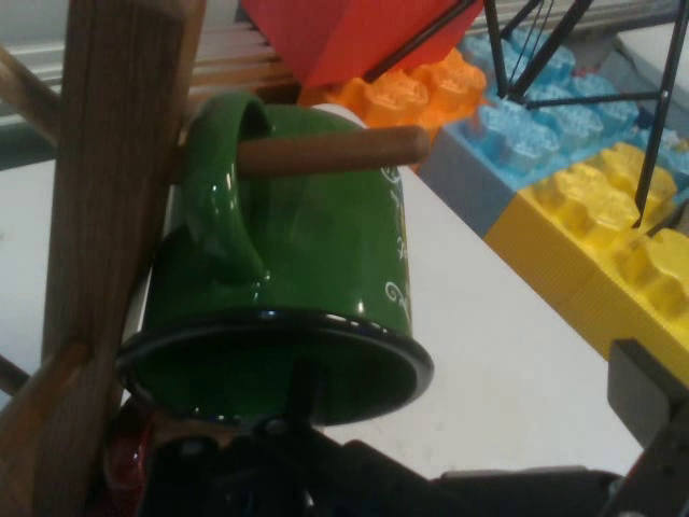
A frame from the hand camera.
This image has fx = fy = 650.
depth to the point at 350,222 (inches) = 7.2
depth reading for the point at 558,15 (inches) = 47.2
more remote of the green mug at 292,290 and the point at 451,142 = point at 451,142
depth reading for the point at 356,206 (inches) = 7.4
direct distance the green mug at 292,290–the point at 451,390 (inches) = 14.0
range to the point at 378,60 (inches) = 33.1
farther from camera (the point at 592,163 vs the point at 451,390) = point at 592,163
